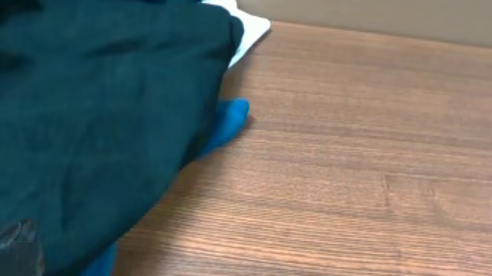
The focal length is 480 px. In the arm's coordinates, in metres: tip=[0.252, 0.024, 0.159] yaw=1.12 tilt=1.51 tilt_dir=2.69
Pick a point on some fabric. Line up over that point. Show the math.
Fabric: pixel (15, 111)
Spot straight below the gripper: below the picture
Gap right in the picture ≈ -0.162 m
Gap up in the picture ≈ 0.198 m
Picture right, in the arm's axes = (cos(yaw), sin(yaw)) = (cos(1.12), sin(1.12)) = (0.436, 0.900)
Picture up, in the arm's axes = (-sin(yaw), cos(yaw)) = (-0.900, 0.436)
Move = gap right * picture right + gap up * picture up = -0.162 * (0.436, 0.900) + 0.198 * (-0.900, 0.436) = (-0.249, -0.059) m
Goal = tip + move = (0.252, 0.024) + (-0.249, -0.059) = (0.003, -0.035) m
Length of the move = sqrt((-0.249)^2 + (-0.059)^2) = 0.256 m
Lined up already (within 0.02 m)? 0.256 >= 0.02, so no
